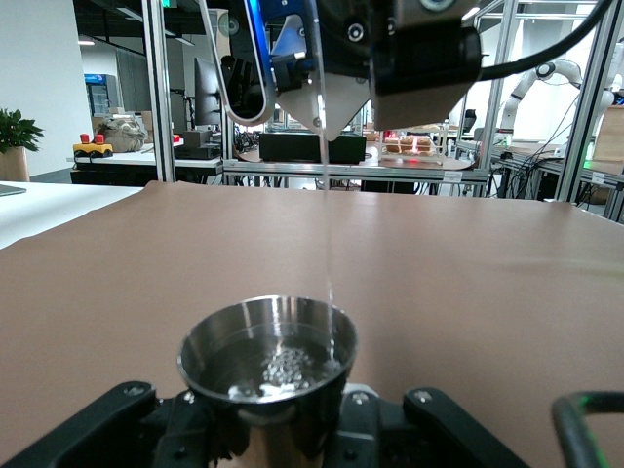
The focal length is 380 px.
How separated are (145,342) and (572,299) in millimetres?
520

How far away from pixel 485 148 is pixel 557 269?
1.21 metres

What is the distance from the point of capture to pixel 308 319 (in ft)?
0.56

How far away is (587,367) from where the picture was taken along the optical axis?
1.173 feet

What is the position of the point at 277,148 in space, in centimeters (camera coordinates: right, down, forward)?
(-16.6, -39.7, 167.3)

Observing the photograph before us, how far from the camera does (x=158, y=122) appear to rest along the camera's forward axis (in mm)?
1056

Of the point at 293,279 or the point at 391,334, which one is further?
the point at 293,279

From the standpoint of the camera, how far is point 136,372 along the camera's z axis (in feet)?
1.08

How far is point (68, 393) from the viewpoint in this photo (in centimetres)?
30.1

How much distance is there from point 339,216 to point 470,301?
406 mm

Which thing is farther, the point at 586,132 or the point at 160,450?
the point at 586,132

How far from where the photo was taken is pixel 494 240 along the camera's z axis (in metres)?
0.72

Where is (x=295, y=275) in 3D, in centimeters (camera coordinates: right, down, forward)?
(-2.7, 5.3, 53.7)

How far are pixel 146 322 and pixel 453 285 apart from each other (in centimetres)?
39.3

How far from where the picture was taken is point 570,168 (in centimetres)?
103.5

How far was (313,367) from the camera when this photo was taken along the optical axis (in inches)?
6.15

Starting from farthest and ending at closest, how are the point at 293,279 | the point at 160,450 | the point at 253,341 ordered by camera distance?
the point at 293,279 > the point at 253,341 > the point at 160,450

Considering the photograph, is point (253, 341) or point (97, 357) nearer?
point (253, 341)

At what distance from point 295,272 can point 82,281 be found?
284mm

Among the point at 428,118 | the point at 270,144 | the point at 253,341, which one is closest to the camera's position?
the point at 253,341

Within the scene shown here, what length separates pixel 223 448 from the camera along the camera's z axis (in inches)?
4.99

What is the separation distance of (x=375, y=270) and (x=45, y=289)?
0.44m

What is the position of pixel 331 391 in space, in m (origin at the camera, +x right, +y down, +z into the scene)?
(0.005, 0.048, 0.117)
